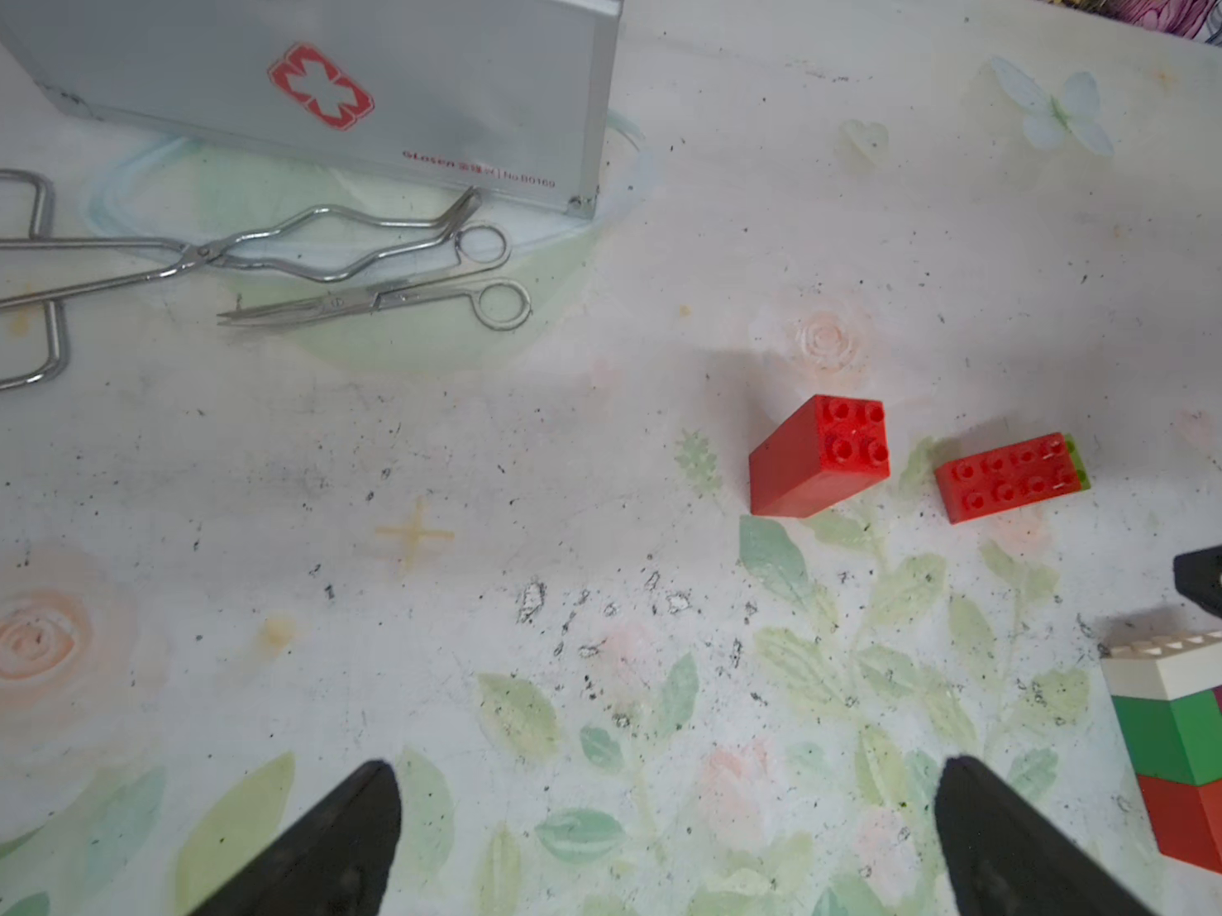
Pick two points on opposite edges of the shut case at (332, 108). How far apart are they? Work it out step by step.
Physical size ≈ 25.7 cm
Opposite edges: (59, 108), (607, 108)
Size in the image = 607 − 59 = 548 px
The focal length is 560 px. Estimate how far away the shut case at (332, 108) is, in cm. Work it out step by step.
Depth = focal length × physical size ÷ size in the image = 560 × 25.7 ÷ 548 = 26.3 cm
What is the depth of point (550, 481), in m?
0.27
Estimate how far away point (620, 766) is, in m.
0.25
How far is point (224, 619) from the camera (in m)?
0.23
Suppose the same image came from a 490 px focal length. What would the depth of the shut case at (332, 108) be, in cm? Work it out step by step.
Depth = focal length × physical size ÷ size in the image = 490 × 25.7 ÷ 548 = 23.0 cm
